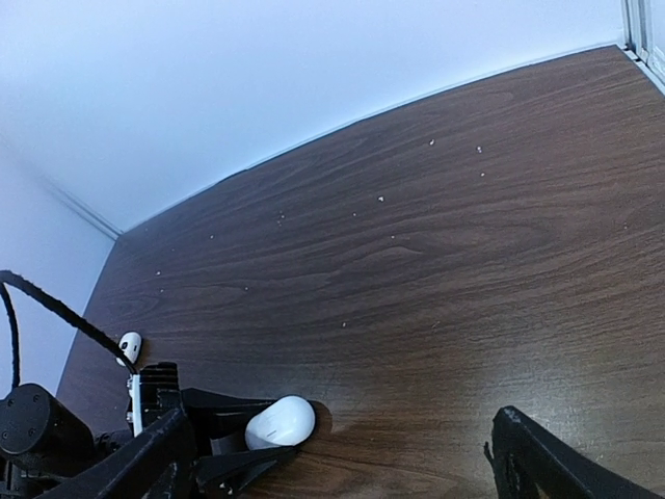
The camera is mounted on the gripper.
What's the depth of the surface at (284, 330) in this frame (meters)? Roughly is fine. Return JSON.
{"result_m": 0.33}
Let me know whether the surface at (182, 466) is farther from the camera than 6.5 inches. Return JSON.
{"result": false}
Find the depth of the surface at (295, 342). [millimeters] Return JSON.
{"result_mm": 314}
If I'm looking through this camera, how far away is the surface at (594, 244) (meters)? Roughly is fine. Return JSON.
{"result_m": 0.21}
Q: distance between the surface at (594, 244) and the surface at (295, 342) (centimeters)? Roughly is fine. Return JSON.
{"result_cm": 26}
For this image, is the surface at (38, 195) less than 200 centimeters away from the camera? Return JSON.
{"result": true}
